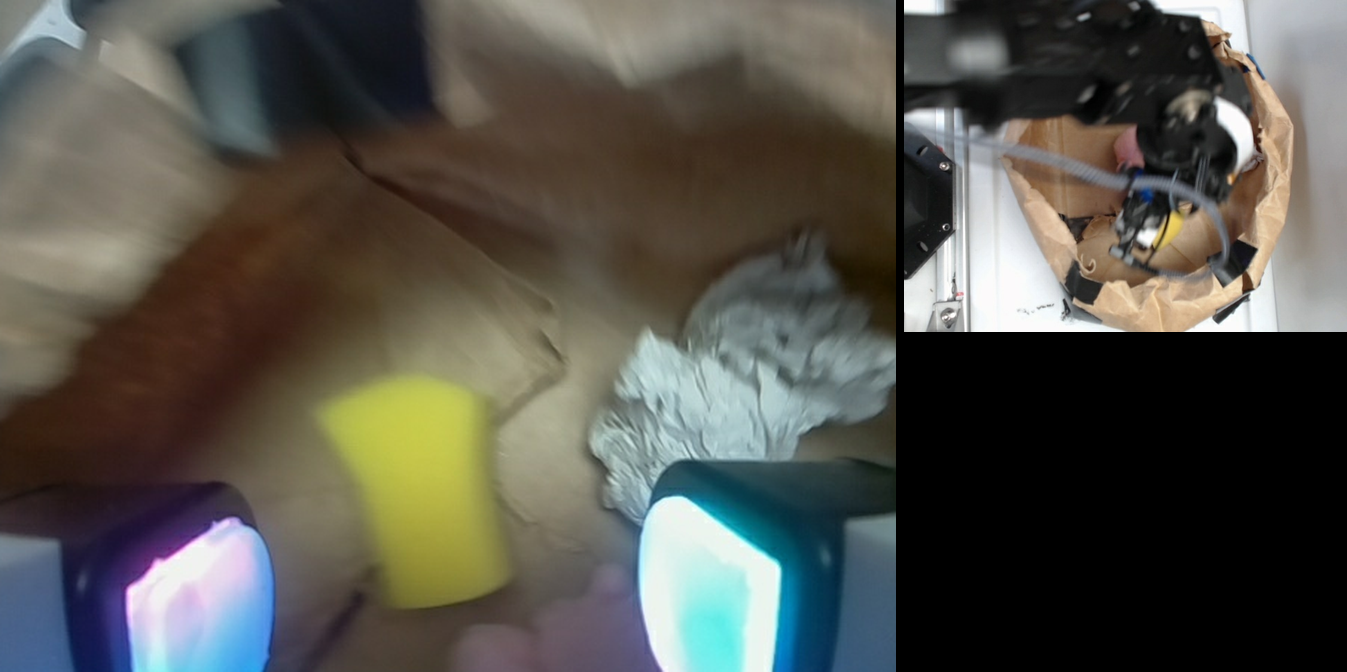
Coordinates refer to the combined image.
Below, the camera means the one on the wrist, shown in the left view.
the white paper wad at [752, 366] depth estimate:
113 mm
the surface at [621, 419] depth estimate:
130 mm
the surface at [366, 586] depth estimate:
140 mm
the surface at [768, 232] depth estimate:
120 mm
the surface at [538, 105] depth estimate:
74 mm
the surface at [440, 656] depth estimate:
135 mm
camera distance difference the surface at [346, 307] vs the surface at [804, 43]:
99 mm
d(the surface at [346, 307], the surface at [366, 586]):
86 mm
